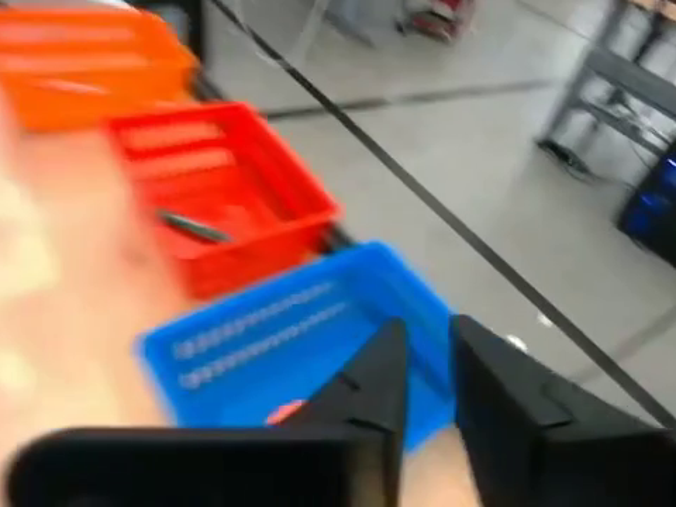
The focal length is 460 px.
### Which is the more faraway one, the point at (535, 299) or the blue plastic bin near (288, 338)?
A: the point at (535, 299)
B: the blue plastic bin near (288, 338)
A

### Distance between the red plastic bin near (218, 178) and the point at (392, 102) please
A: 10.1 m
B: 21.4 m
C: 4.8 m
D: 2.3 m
D

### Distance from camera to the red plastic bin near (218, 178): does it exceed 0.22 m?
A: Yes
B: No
A

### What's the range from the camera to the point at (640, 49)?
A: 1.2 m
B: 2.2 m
B

